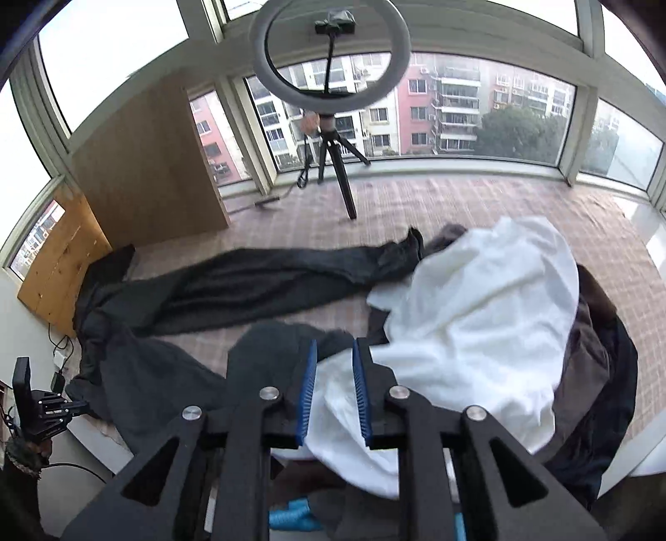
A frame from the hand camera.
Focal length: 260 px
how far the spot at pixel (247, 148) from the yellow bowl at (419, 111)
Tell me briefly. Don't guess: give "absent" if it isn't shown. absent
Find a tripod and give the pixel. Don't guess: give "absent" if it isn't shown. (333, 146)
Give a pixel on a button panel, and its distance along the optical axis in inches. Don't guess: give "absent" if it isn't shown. absent
